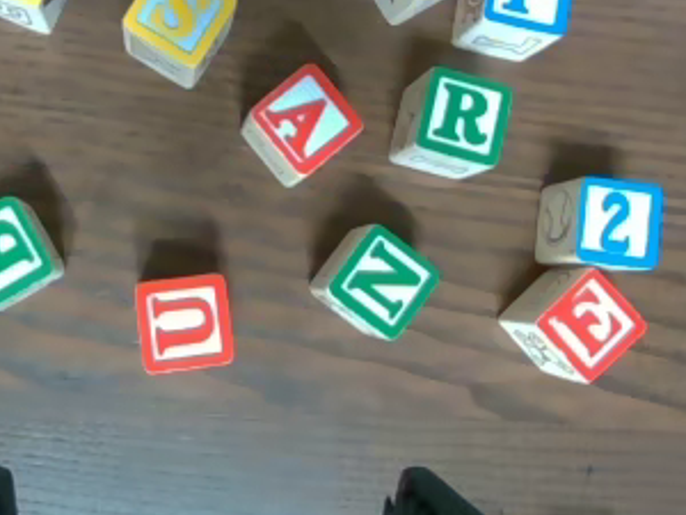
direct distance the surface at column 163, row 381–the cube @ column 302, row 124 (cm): 10.6
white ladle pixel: Not visible
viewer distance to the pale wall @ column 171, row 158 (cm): Pale wall not found
